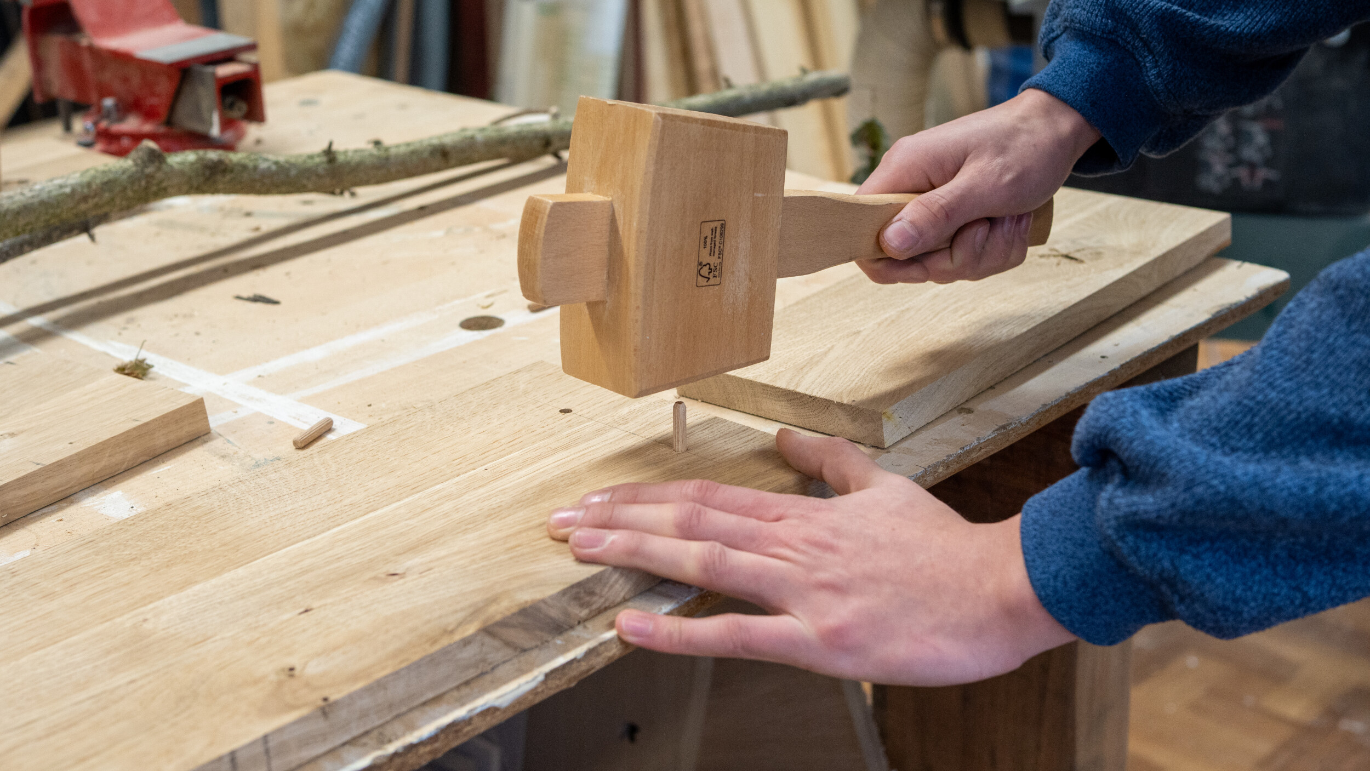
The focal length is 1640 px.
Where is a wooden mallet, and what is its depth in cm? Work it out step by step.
Position in the image: (683, 244)
Endpoints: (522, 273), (1048, 203)
Apparent size = √((1048 − 522)² + (273 − 203)²) = 531 px
Actual size ≈ 27.6 cm
Depth = focal length × actual size ÷ apparent size = 1640 × 27.6 ÷ 531 = 85.2 cm
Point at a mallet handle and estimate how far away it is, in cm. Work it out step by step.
Position in the image: (851, 229)
Endpoints: (780, 232), (1051, 212)
Apparent size = √((1051 − 780)² + (232 − 212)²) = 272 px
Actual size ≈ 15.8 cm
Depth = focal length × actual size ÷ apparent size = 1640 × 15.8 ÷ 272 = 95.3 cm
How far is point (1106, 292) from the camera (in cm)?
113.6
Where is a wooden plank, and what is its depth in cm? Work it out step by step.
Position in the image: (959, 324)
Endpoints: (684, 393), (1226, 217)
Apparent size = √((1226 − 684)² + (393 − 217)²) = 570 px
Actual size ≈ 37.9 cm
Depth = focal length × actual size ÷ apparent size = 1640 × 37.9 ÷ 570 = 109.0 cm
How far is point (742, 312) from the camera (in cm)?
90.0
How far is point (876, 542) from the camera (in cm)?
83.8
